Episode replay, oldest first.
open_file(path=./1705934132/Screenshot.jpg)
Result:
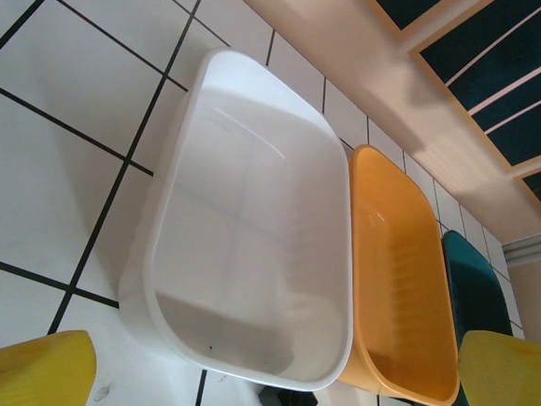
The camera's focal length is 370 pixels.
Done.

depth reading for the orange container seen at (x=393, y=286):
43.6 cm
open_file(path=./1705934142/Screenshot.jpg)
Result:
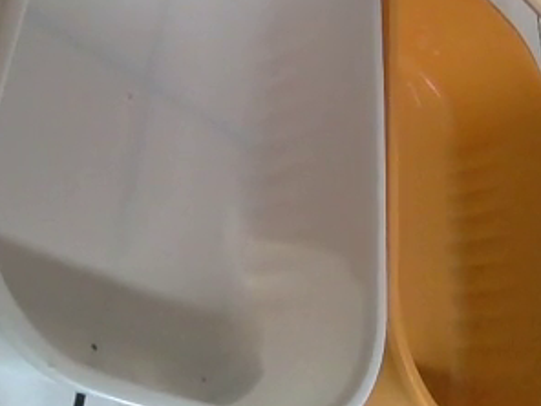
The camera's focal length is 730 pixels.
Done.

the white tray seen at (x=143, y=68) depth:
29.2 cm
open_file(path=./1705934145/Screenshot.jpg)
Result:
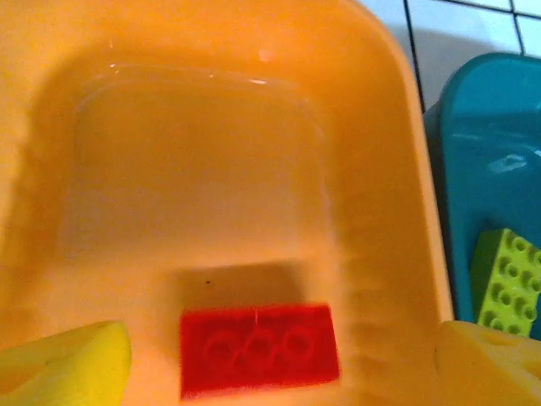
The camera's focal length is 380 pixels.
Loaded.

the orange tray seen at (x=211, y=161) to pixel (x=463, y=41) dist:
20.7 cm
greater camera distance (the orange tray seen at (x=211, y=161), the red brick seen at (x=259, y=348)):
the orange tray
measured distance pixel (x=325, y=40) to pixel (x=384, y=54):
2.9 cm
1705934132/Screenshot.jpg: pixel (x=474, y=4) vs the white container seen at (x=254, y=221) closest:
the white container seen at (x=254, y=221)
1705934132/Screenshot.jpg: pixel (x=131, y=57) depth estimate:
30.8 cm
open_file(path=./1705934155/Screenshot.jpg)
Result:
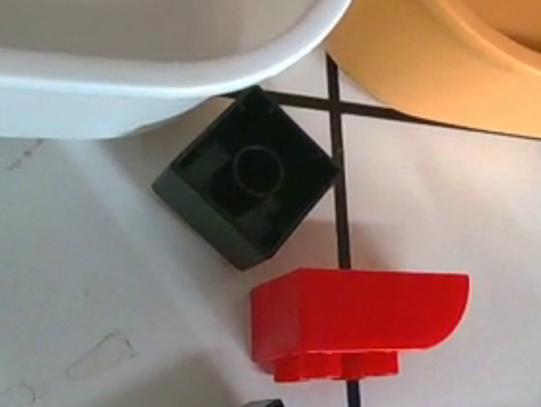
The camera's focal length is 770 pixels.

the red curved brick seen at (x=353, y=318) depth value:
17.6 cm
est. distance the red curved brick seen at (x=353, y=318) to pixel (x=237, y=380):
3.7 cm
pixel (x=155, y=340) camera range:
19.0 cm
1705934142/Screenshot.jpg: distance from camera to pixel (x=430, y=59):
45.1 cm
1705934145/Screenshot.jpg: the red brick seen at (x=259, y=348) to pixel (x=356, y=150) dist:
10.6 cm
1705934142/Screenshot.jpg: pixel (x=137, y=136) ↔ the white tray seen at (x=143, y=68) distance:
3.1 cm
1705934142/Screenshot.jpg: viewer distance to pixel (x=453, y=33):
43.3 cm
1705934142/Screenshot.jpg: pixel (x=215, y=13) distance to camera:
33.3 cm
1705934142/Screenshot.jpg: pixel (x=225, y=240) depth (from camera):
30.5 cm
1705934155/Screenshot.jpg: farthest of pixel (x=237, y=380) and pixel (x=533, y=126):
pixel (x=533, y=126)
